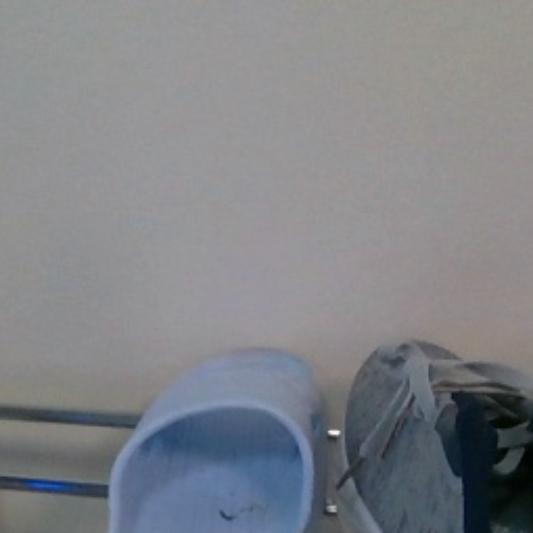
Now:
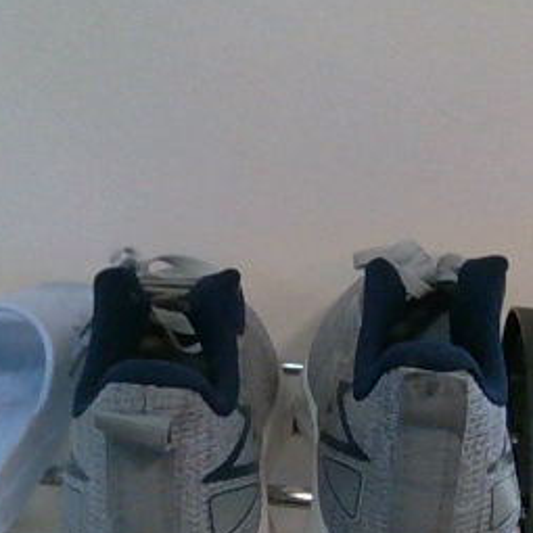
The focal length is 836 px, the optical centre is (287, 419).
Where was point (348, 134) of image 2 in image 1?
[308, 182]
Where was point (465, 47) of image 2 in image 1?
[429, 91]
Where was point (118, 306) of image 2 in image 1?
moved
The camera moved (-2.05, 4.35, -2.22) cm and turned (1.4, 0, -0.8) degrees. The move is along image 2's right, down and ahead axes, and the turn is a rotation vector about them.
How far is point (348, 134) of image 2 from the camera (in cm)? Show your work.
In image 1: (308, 182)
Lens distortion: small
With the camera's turn undone = (308, 182) rotated by (-1.4, 0, 0.8) degrees = (311, 204)
Disparity in y = 204 − 134 = 70 px
Pixels from centre = 204 − 419 = -215 px
Depth = (focal length × move down − pixels from centre × move ahead) ÷ disparity = (836 × 4.35 − (-215) × (-2.22)) ÷ 70 = (3636.6 − 477.3) ÷ 70 = 3159.3 ÷ 70 = 45.1 cm
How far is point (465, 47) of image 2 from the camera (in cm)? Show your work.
In image 1: (429, 91)
Lens distortion: small
With the camera's turn undone = (429, 91) rotated by (-1.4, 0, 0.8) degrees = (432, 116)
Disparity in y = 116 − 47 = 69 px
Pixels from centre = 116 − 419 = -303 px
Depth = (focal length × move down − pixels from centre × move ahead) ÷ disparity = (836 × 4.35 − (-303) × (-2.22)) ÷ 69 = (3636.6 − 672.66) ÷ 69 = 2963.94 ÷ 69 = 43.0 cm
